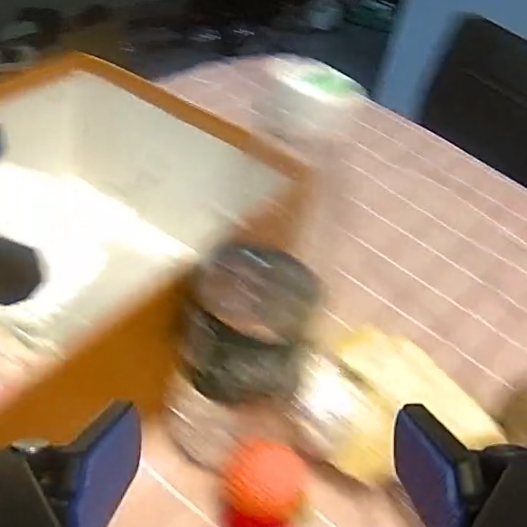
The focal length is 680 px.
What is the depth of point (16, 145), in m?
0.454
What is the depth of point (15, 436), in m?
0.247
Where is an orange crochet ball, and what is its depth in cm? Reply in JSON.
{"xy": [262, 472], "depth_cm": 31.9}
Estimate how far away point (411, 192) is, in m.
0.631
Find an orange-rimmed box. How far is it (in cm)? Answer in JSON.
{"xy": [77, 117], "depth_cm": 48.7}
